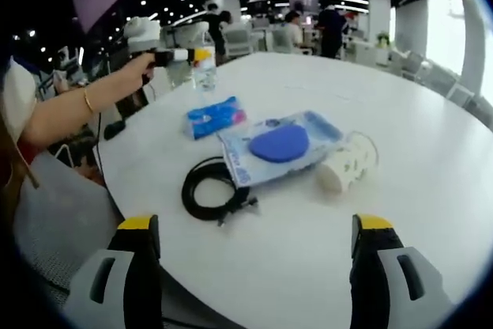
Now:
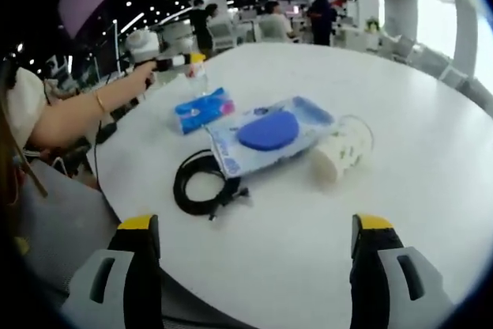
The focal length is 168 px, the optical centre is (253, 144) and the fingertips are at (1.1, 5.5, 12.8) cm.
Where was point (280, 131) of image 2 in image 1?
[291, 145]
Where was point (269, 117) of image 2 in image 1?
[281, 130]
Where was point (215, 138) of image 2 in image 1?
[227, 148]
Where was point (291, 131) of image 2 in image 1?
[302, 145]
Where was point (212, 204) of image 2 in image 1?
[220, 211]
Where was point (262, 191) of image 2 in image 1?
[271, 201]
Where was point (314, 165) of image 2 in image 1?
[321, 178]
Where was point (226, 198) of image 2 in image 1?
[235, 205]
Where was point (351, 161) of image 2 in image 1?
[356, 175]
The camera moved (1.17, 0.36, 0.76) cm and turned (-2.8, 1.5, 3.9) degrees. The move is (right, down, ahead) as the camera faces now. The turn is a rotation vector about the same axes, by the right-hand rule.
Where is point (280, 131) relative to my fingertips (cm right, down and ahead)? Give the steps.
In image 1: (291, 145)
Lens distortion: small
Corrected for the turn = (291, 145) rotated by (2.8, -1.5, -3.9) degrees = (286, 134)
Shift in x = 286 - 280 = 6 px, too small to triangulate
Depth: about 26.6 cm
Right of the camera = (x - centre x) * depth / focal length = (280 - 253) * 26.6 / 168 = 4.3 cm
Down from the camera = (y - centre y) * depth / focal length = (131 - 144) * 26.6 / 168 = -2.1 cm
From the fingertips = (right, down, depth) - fingertips = (4.3, -2.1, 26.6) - (1.1, 5.5, 12.8) = (3.2, -7.6, 13.8) cm
Between the fingers? no
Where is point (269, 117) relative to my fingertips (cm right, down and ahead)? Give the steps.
In image 1: (281, 130)
Lens distortion: small
Corrected for the turn = (281, 130) rotated by (2.8, -1.5, -3.9) degrees = (275, 120)
Shift in x = 275 - 269 = 6 px, too small to triangulate
Depth: about 29.5 cm
Right of the camera = (x - centre x) * depth / focal length = (269 - 253) * 29.5 / 168 = 2.8 cm
Down from the camera = (y - centre y) * depth / focal length = (117 - 144) * 29.5 / 168 = -4.7 cm
From the fingertips = (right, down, depth) - fingertips = (2.8, -4.7, 29.5) - (1.1, 5.5, 12.8) = (1.7, -10.2, 16.7) cm
Between the fingers? no
